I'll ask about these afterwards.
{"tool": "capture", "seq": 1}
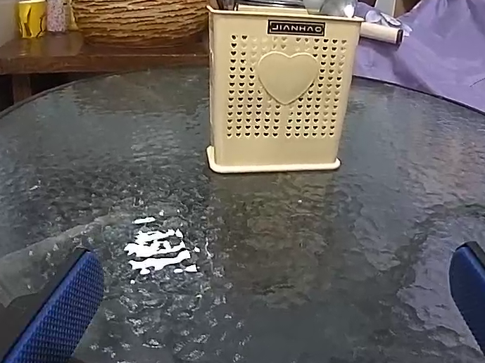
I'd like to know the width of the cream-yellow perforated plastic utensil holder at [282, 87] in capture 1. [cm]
approximately 13.3 centimeters

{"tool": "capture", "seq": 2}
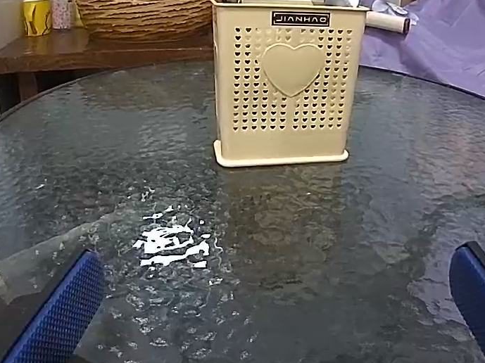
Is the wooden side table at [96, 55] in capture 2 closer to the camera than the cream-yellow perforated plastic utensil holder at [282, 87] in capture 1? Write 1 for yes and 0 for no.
0

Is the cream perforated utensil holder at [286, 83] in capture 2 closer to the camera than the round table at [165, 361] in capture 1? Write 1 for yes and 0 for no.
0

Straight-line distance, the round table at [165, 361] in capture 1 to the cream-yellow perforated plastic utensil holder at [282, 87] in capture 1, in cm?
approximately 26.2 centimeters

